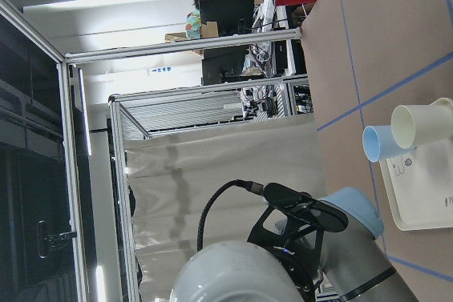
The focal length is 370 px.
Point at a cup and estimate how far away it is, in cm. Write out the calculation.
Position in the image: (418, 125)
Edges: (423, 105), (424, 144)
Span in pixels = √((424 − 423)² + (144 − 105)²) = 39 px
True span ≈ 6.6 cm
Distance = focal length × true span ÷ span in pixels = 370 × 6.6 ÷ 39 = 62.6 cm
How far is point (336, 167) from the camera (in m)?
1.24
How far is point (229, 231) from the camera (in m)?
1.93
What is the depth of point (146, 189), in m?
1.95
